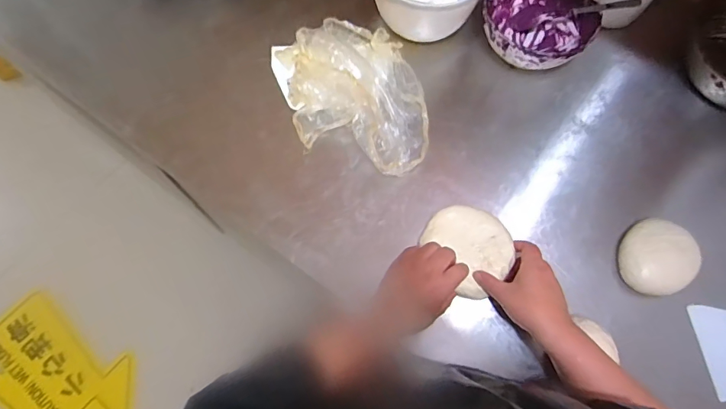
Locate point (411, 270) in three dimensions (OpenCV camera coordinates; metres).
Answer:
(0.054, 0.074, 0.501)

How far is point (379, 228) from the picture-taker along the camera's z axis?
2.093 feet

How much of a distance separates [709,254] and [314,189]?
0.61m

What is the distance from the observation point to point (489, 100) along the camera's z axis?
0.73 meters

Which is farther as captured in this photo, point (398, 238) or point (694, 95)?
point (694, 95)

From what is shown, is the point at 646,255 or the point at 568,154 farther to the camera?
the point at 568,154

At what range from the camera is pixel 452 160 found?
2.166 feet

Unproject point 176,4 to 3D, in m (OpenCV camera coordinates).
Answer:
(-0.340, -0.366, 0.825)

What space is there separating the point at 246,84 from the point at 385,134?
248 mm

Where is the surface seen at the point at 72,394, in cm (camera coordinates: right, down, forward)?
(-89.5, 58.7, 143.6)

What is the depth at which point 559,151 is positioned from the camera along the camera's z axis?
2.200 ft

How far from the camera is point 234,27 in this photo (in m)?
0.80

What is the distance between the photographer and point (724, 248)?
2.142 ft

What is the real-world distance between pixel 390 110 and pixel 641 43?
528 mm

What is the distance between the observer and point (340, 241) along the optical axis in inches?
24.90

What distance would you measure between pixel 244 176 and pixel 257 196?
0.04 m

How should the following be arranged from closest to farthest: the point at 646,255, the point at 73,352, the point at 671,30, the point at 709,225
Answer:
the point at 646,255 < the point at 709,225 < the point at 671,30 < the point at 73,352

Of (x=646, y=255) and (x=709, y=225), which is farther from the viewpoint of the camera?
(x=709, y=225)

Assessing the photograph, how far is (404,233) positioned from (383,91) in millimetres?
216

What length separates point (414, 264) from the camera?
0.51 meters

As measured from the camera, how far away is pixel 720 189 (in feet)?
2.18

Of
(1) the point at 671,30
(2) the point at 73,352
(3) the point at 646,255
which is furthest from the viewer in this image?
(2) the point at 73,352

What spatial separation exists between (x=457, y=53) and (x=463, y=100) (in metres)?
0.10
